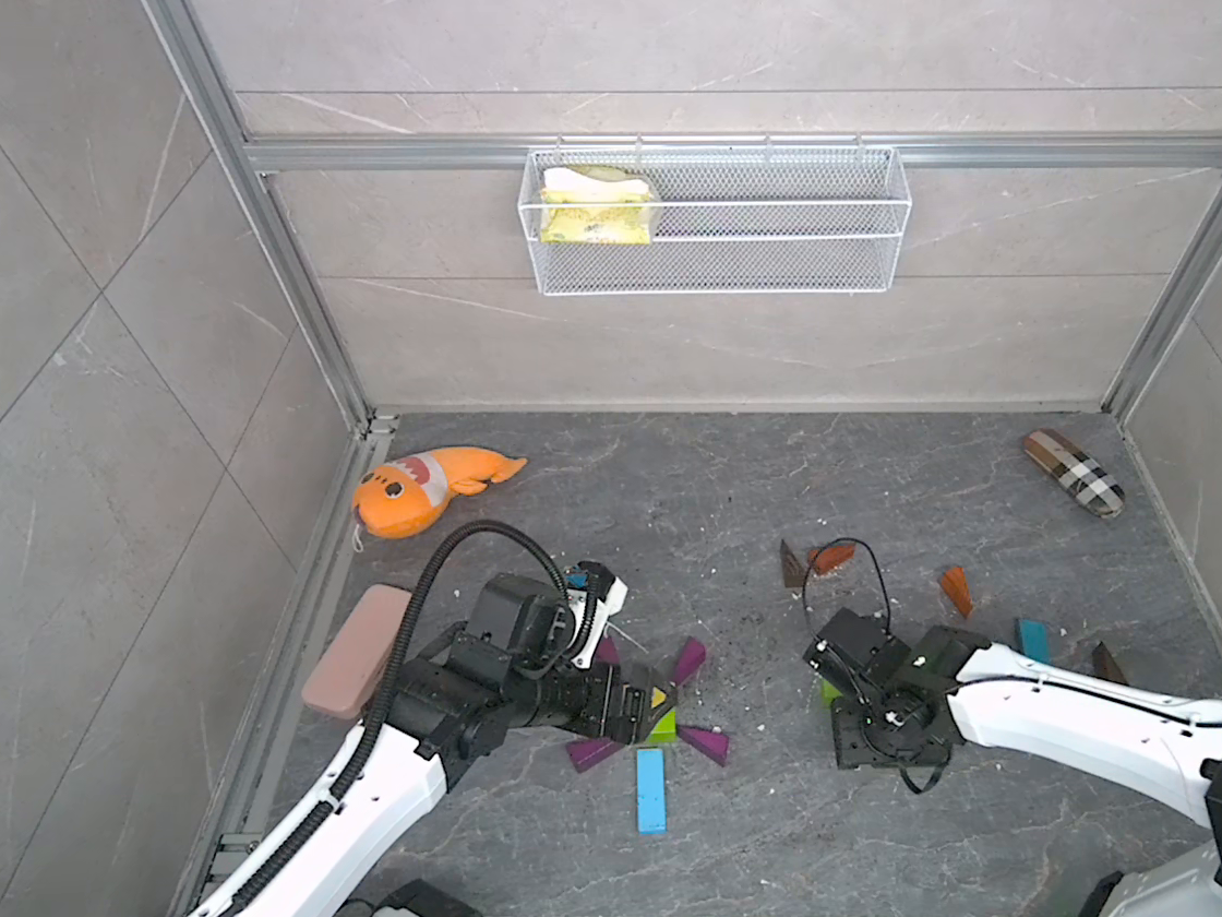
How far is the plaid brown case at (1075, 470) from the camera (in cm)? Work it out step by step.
True size ~ 16.3 cm
Edges: (1028, 432), (1122, 509)
Apparent size = sqrt((1122 - 1028)**2 + (509 - 432)**2) = 122 px
Focal length ~ 790 px
Distance from the camera = focal length * true size / apparent size = 790 * 16.3 / 122 = 105.5 cm
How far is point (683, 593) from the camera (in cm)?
101.8
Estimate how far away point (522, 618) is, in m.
0.604
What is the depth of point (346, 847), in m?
0.469
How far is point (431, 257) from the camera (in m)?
1.060
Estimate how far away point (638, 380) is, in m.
1.226
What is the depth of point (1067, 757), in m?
0.538
